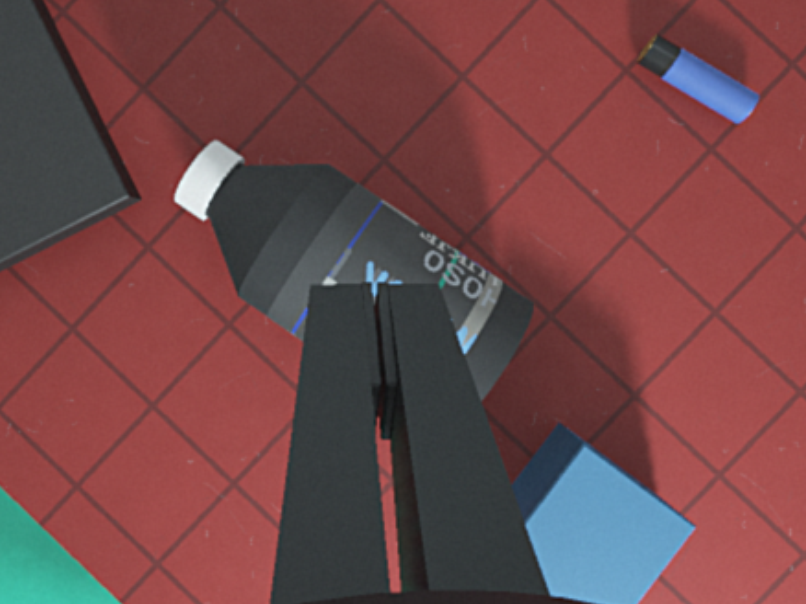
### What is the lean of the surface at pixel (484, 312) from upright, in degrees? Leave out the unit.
56

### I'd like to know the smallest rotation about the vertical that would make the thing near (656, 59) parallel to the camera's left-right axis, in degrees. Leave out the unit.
32

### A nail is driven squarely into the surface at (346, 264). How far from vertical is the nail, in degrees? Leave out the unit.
7

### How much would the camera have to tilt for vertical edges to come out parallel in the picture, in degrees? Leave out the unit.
86

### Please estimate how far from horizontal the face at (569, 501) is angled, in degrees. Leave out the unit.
0

